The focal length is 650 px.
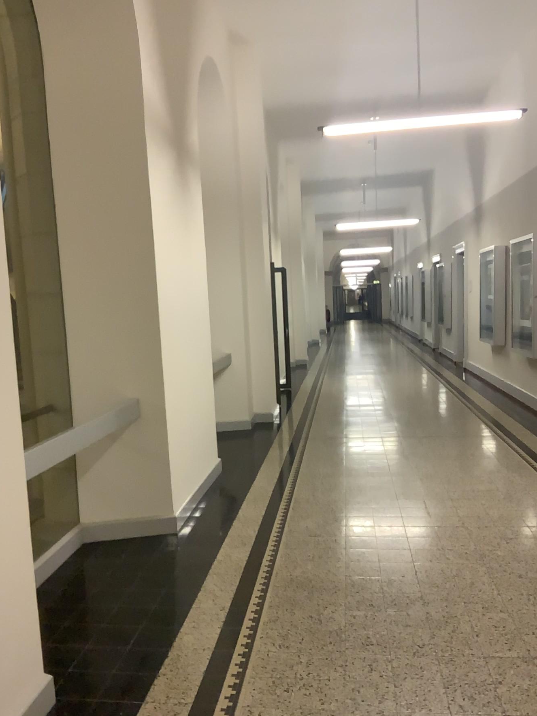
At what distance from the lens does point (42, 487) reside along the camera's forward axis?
424 cm

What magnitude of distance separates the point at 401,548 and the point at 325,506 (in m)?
0.93

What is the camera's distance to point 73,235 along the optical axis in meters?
4.26

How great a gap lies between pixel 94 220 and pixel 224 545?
229 cm

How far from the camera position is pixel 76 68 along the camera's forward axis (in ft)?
13.7

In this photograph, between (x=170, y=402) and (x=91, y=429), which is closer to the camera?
(x=91, y=429)

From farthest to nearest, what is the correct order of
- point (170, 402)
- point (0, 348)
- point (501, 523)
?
point (170, 402), point (501, 523), point (0, 348)

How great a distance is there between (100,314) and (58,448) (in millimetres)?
1211

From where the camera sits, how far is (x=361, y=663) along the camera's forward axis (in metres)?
2.78

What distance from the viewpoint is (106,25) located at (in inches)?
162

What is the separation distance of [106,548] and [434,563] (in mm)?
2050

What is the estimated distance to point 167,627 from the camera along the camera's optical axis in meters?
3.17

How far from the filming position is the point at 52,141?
4218mm

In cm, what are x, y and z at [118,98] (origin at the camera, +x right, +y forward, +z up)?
(-98, 423, 169)

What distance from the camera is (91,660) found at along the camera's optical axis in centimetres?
289

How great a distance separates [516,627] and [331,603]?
35.0 inches

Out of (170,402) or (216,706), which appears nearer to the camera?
(216,706)

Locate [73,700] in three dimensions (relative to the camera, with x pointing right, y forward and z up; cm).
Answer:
(-79, 261, -138)

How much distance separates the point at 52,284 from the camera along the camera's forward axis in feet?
14.2

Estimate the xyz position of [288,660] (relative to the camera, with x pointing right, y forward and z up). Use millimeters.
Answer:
(89, 2825, -1321)

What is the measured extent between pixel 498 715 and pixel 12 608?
72.5 inches

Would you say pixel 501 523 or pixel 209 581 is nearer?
pixel 209 581

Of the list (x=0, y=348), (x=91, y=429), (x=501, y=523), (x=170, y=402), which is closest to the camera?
(x=0, y=348)
